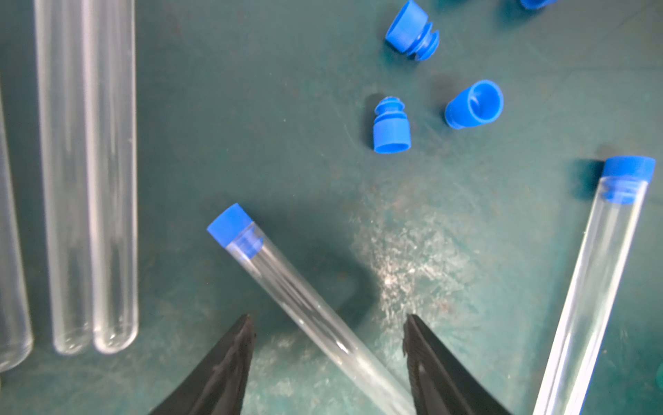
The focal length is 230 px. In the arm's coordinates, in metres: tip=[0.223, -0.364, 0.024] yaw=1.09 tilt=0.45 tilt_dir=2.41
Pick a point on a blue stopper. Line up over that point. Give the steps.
Blue stopper: at (411, 36)
Spot straight below the gripper: (325, 316)
Gap right in the picture ≈ 0.035 m
Gap up in the picture ≈ 0.115 m
Picture right, in the arm's axes = (cos(yaw), sin(yaw)) = (cos(1.09), sin(1.09)) = (0.462, 0.887)
Picture up, in the arm's axes = (-sin(yaw), cos(yaw)) = (-0.887, 0.462)
Move = gap right · picture right + gap up · picture up = 0.035 · (0.462, 0.887) + 0.115 · (-0.887, 0.462) = (-0.086, 0.084) m
Target = tip + move = (0.223, -0.364) + (-0.086, 0.084) = (0.137, -0.280) m
Length of the move = √((-0.086)² + 0.084²) = 0.120 m
Lined up before the move (within 0.02 m)? 0.120 ≥ 0.02, so no
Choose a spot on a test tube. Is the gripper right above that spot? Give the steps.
Test tube: at (597, 306)
Spot straight below the gripper: (325, 316)
Gap right in the picture ≈ 0.147 m
Gap up in the picture ≈ -0.003 m
Picture right, in the arm's axes = (cos(yaw), sin(yaw)) = (cos(1.09), sin(1.09)) = (0.462, 0.887)
Picture up, in the arm's axes = (-sin(yaw), cos(yaw)) = (-0.887, 0.462)
Move = gap right · picture right + gap up · picture up = 0.147 · (0.462, 0.887) + (-0.003) · (-0.887, 0.462) = (0.071, 0.129) m
Target = tip + move = (0.223, -0.364) + (0.071, 0.129) = (0.294, -0.235) m
Length of the move = √(0.071² + 0.129²) = 0.147 m
Lined up (within 0.02 m)? 0.147 ≥ 0.02, so no
